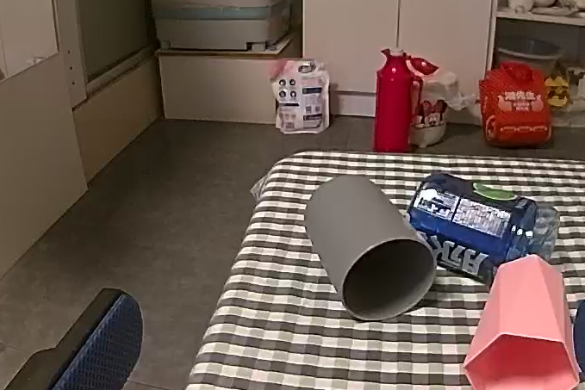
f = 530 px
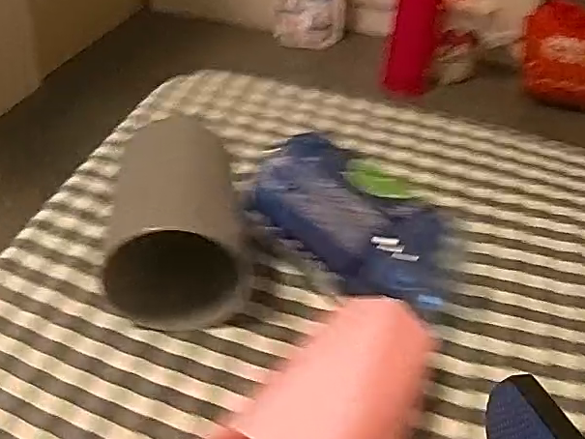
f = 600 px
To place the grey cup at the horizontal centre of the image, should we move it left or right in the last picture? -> right
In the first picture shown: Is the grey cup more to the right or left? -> right
